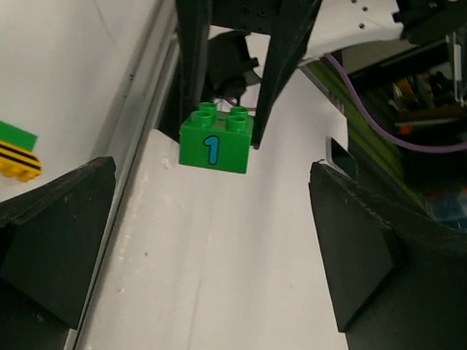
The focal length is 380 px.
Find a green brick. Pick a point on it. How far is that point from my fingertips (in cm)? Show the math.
Where the fingertips would meet: pixel (209, 169), depth ≈ 14.9 cm
Green brick: pixel (215, 137), depth ≈ 17.0 cm
Ahead = object depth - fingertip depth = 17.0 - 14.9 = 2.1 cm
Right of the fingertips ≈ 0.2 cm
Down from the fingertips ≈ -1.2 cm
Total distance = √(ahead² + right² + down²) = √(2.1² + 0.2² + (-1.2)²) = 2.4 cm
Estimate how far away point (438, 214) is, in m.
4.167
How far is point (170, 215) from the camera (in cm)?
52.4
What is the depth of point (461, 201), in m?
4.063
